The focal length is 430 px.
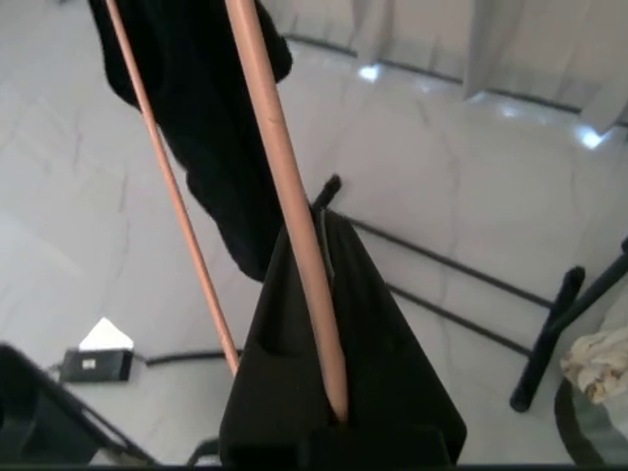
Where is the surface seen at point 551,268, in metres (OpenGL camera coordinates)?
(0.637, -0.090, -1.186)

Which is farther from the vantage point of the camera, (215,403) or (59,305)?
(59,305)

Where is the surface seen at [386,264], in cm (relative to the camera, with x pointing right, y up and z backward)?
(20.9, -8.6, -125.6)

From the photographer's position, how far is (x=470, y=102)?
1510 mm

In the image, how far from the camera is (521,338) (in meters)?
1.108

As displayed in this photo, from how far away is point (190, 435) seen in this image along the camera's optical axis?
3.603ft

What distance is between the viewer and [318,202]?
4.466 ft

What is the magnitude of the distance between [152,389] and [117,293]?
0.351 m

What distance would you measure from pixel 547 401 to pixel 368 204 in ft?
2.308

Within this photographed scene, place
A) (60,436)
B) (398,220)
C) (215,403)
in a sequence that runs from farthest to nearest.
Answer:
(398,220) → (215,403) → (60,436)

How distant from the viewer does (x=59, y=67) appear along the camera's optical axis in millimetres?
2026

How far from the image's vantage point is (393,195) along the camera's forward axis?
1.373m

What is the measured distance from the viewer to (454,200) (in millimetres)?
1332

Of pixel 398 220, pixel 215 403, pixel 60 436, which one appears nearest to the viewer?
pixel 60 436

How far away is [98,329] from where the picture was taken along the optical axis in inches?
50.30

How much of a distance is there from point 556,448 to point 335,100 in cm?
126.7

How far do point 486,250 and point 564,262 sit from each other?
0.197m

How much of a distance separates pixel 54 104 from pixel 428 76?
5.485ft

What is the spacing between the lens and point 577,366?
687 mm

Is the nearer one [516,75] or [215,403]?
[215,403]

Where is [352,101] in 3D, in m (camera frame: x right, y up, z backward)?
(0.142, 0.504, -1.603)

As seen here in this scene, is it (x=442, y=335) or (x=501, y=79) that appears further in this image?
(x=501, y=79)

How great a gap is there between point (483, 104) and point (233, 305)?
1086 mm
